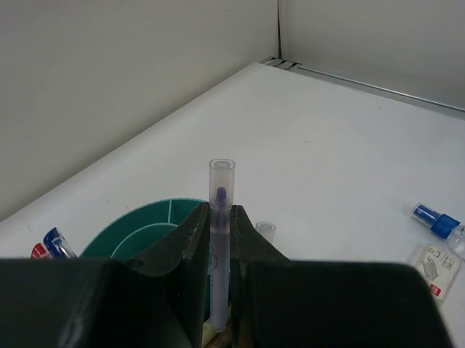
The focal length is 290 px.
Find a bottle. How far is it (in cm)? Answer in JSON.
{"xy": [446, 228], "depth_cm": 28.5}
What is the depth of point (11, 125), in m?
0.343
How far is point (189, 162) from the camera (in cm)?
42.4
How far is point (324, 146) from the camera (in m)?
0.418
